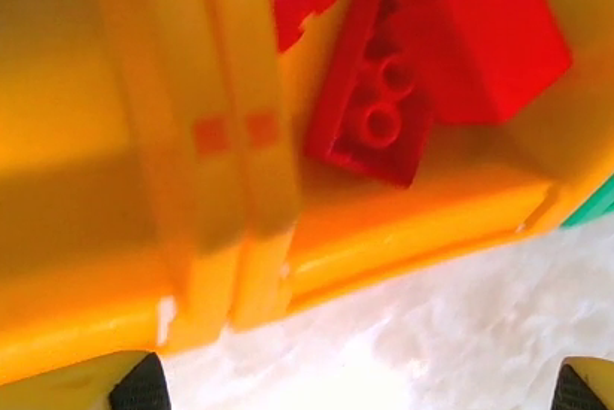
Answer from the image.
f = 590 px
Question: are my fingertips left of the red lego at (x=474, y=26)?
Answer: yes

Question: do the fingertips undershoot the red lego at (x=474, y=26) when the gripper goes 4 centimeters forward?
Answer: yes

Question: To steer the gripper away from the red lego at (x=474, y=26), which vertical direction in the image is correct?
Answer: down

